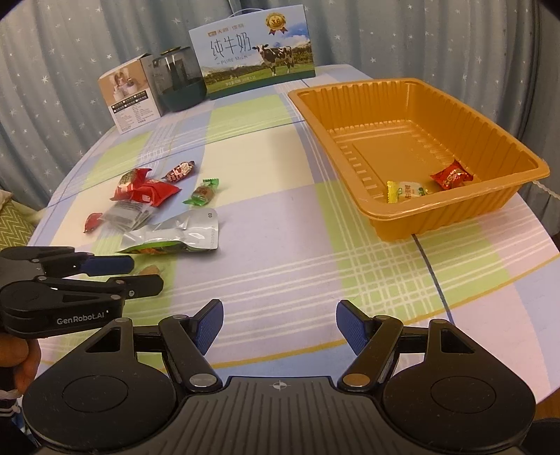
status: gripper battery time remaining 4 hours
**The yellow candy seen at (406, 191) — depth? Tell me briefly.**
0.224 metres.

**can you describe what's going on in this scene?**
a striped table has a bunch of small shiny wrapped packets on the left and a big orange bin on the right with a couple more inside. a black gripper reaches in from the left, and there's a carton with a cow on it and a dark jar at the back. grey curtains hang behind the table.

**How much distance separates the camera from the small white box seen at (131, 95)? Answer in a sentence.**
That's 0.511 metres.

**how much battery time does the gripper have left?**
4 hours

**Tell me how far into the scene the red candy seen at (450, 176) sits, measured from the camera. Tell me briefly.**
Estimated at 0.221 metres.

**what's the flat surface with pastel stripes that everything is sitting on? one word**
table

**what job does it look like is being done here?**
moving small wrapped packets into a bin

